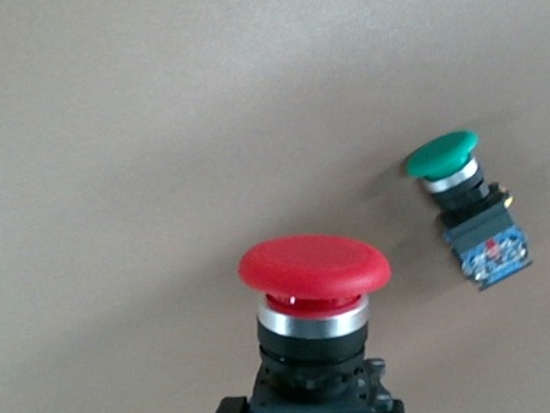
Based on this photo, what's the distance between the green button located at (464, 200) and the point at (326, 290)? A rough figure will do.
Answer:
0.16 m
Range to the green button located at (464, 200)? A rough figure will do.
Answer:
0.27 m
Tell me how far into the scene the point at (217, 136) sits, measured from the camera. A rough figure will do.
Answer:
0.31 m
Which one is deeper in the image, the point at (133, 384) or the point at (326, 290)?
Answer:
the point at (133, 384)
